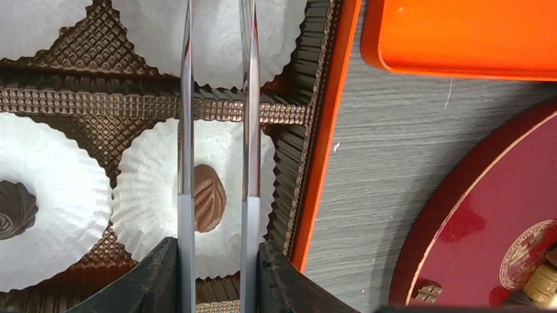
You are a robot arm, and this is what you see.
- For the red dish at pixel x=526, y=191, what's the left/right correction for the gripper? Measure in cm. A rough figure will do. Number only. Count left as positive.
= -24
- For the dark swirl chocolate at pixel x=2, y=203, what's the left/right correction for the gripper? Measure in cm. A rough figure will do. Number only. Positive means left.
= +10
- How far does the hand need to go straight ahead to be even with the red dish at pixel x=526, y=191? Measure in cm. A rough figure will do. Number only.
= 12
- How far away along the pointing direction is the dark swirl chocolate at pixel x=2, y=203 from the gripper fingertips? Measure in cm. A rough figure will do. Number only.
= 3
